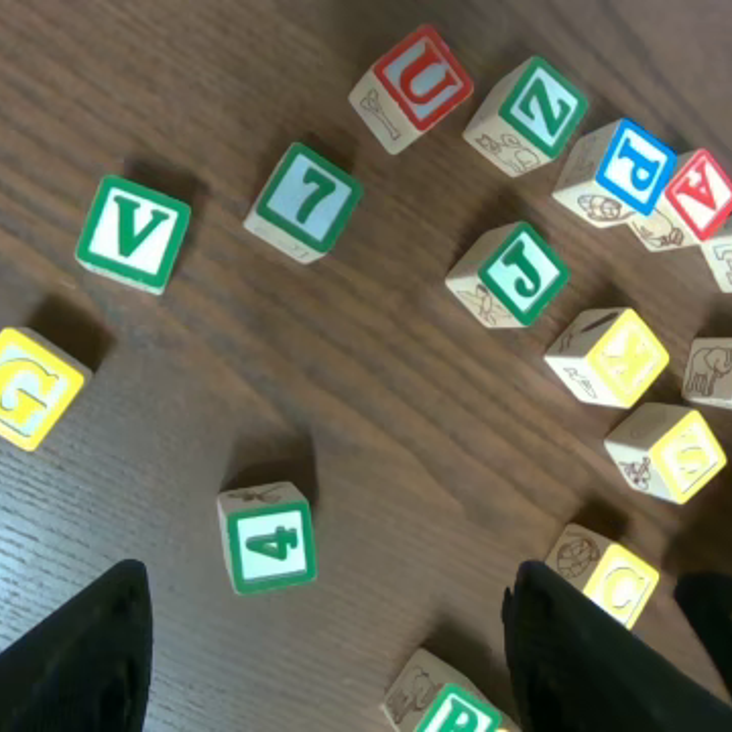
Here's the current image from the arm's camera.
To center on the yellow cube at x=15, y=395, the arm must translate left.
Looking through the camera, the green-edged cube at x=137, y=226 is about 8.5 in away.
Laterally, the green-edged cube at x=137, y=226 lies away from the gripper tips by 2.4 in left.
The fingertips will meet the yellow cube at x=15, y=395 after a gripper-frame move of 3.8 in left, 1.1 in down and 4.5 in forward.
